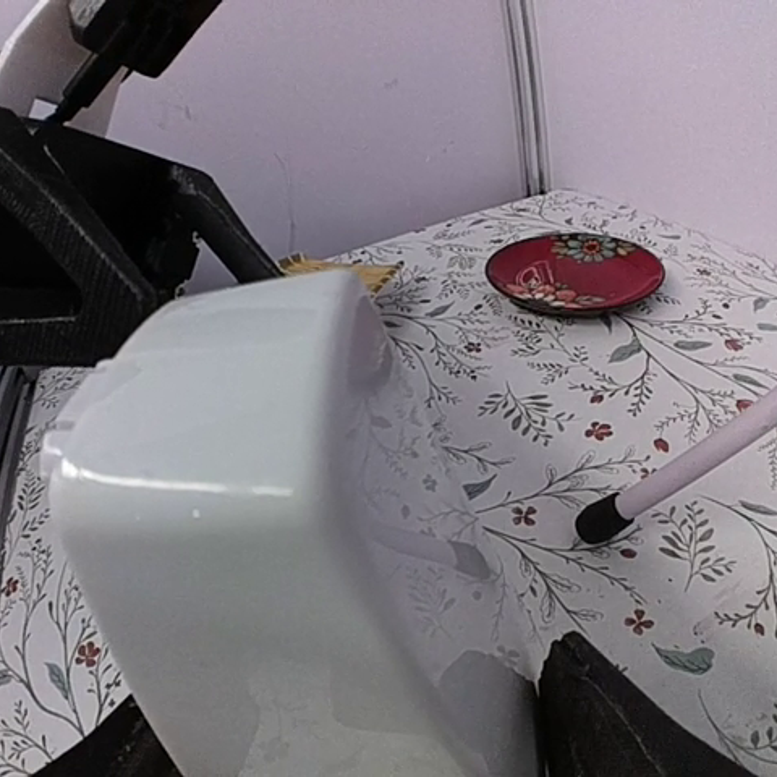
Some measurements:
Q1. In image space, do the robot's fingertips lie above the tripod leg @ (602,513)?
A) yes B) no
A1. B) no

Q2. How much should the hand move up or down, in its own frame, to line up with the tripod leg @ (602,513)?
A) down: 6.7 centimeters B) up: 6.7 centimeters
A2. A) down: 6.7 centimeters

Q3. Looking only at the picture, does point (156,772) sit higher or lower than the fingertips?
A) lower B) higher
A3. A) lower

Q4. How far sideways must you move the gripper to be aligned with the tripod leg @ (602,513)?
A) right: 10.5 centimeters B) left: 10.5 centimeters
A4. A) right: 10.5 centimeters

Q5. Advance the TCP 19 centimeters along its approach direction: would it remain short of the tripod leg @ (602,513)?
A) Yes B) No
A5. B) No

